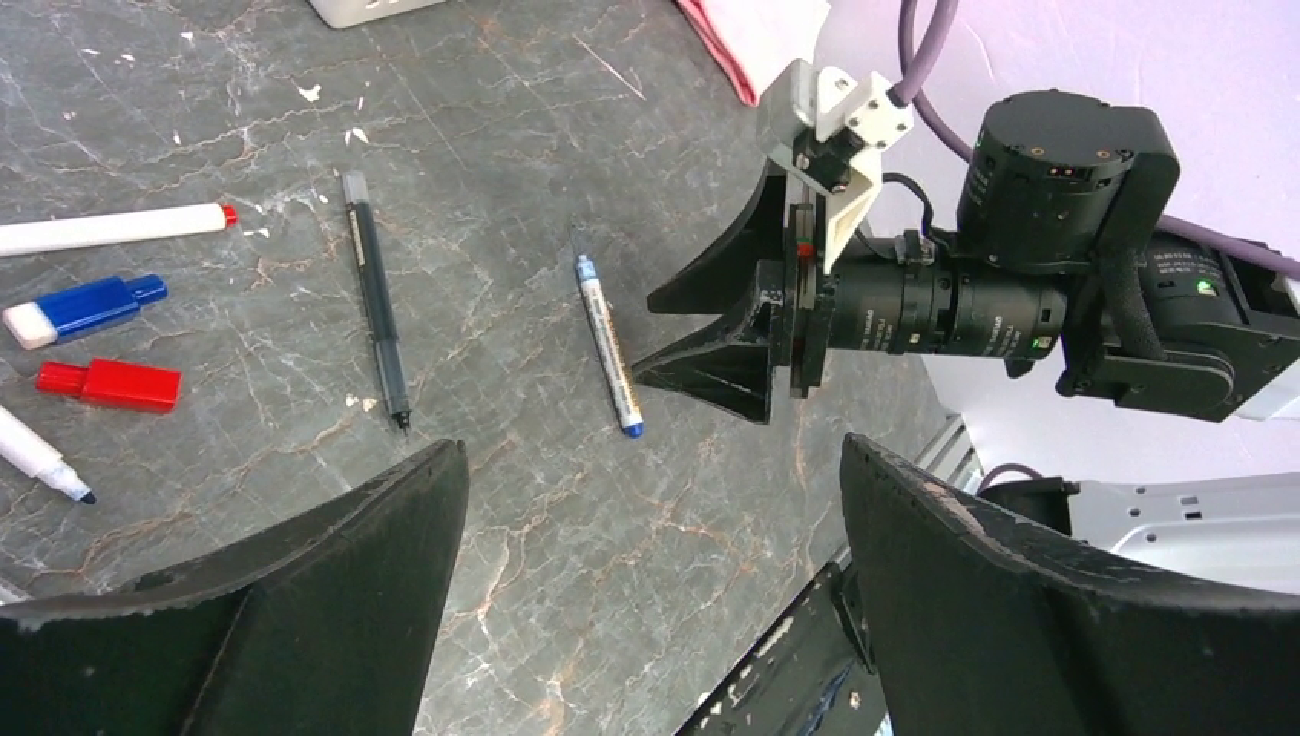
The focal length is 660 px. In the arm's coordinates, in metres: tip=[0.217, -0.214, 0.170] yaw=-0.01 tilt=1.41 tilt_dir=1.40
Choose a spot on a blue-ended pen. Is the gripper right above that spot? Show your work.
Blue-ended pen: pixel (589, 282)
Where the gripper would land: (358, 554)
Offset right in the image ≈ 0.099 m
Offset up in the image ≈ 0.166 m
Image right, in the arm's axes = (cos(yaw), sin(yaw)) = (cos(-0.01), sin(-0.01)) = (1.000, -0.010)
Image up, in the arm's axes = (-sin(yaw), cos(yaw)) = (0.010, 1.000)
Move = offset right · image right + offset up · image up = 0.099 · (1.000, -0.010) + 0.166 · (0.010, 1.000) = (0.101, 0.165) m
Goal = tip + move = (0.217, -0.214) + (0.101, 0.165) = (0.318, -0.049) m
Length of the move = √(0.101² + 0.165²) = 0.193 m
Lined up (within 0.02 m)? 0.193 ≥ 0.02, so no
